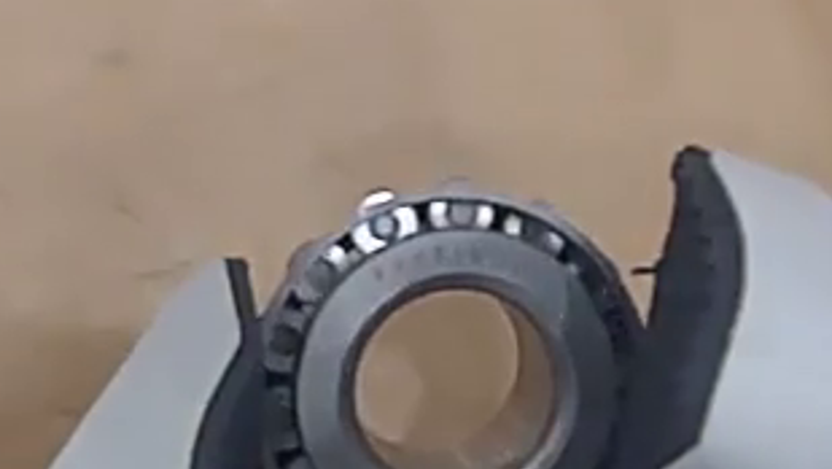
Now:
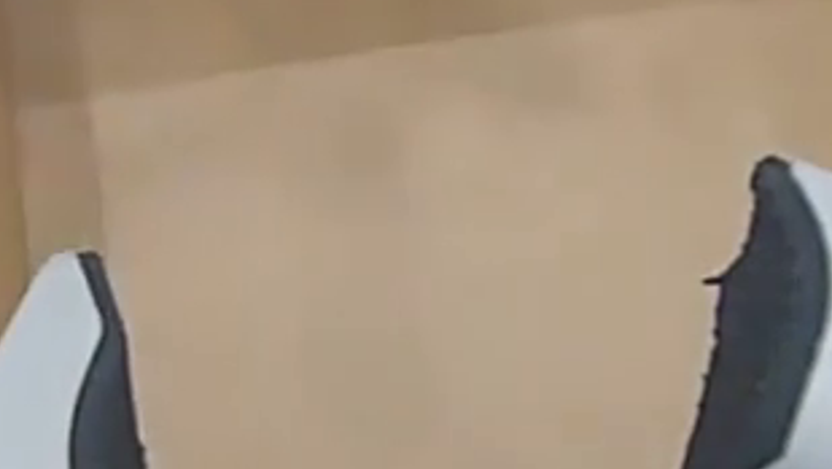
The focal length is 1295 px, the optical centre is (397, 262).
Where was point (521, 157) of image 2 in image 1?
out of view
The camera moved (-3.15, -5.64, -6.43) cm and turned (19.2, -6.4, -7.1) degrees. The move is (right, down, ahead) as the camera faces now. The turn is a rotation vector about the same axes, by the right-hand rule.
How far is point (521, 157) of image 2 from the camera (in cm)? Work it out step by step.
Match in image 1: out of view, so can't triangulate
Depth ≈ 27.9 cm
